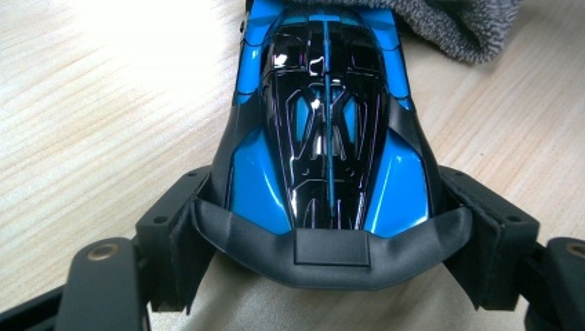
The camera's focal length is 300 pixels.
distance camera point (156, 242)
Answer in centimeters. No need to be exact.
6 centimeters
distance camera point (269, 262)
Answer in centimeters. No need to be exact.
6 centimeters
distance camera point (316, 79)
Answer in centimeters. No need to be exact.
8 centimeters
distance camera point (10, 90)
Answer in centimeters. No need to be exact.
14 centimeters
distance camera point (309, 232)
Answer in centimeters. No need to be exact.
7 centimeters
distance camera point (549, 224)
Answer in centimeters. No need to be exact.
10 centimeters
